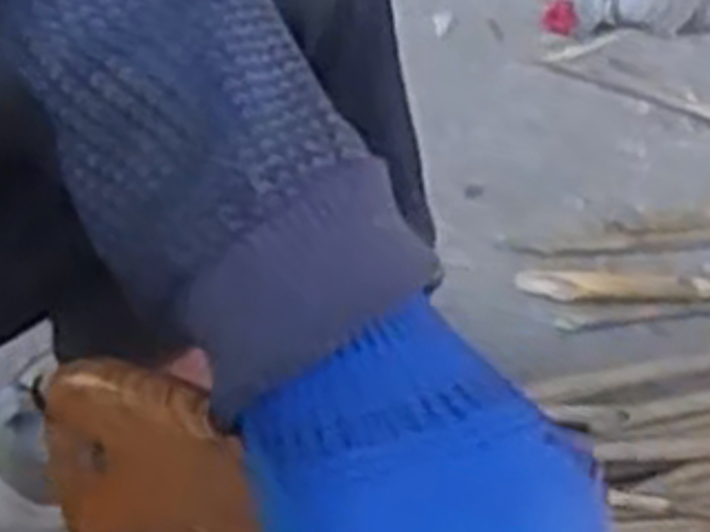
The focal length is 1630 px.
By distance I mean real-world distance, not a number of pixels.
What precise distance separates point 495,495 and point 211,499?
88 mm

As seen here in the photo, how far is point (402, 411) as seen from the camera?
35.4 centimetres

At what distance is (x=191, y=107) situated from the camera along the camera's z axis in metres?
0.360

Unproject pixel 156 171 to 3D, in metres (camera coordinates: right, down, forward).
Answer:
(-0.045, -0.021, 0.367)

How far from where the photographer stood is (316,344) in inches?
14.01

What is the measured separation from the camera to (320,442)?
0.354 meters

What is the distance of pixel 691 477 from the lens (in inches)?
32.35

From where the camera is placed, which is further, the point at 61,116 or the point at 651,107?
the point at 651,107

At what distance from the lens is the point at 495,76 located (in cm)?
99.9

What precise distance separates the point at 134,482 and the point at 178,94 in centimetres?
11.2

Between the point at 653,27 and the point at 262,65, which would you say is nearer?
the point at 262,65

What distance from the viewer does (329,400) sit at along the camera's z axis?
13.95 inches

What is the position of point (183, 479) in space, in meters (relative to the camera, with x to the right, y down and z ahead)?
(-0.043, 0.054, 0.413)

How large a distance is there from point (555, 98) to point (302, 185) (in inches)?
25.80

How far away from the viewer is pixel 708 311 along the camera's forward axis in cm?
92.8

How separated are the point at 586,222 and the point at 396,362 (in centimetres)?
62.5

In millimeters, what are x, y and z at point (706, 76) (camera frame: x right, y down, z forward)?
(217, -117, 996)

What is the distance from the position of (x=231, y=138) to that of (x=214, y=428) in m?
0.089

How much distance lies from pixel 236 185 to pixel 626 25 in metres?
0.689

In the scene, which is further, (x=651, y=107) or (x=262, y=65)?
(x=651, y=107)

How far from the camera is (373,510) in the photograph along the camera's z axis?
35.0cm
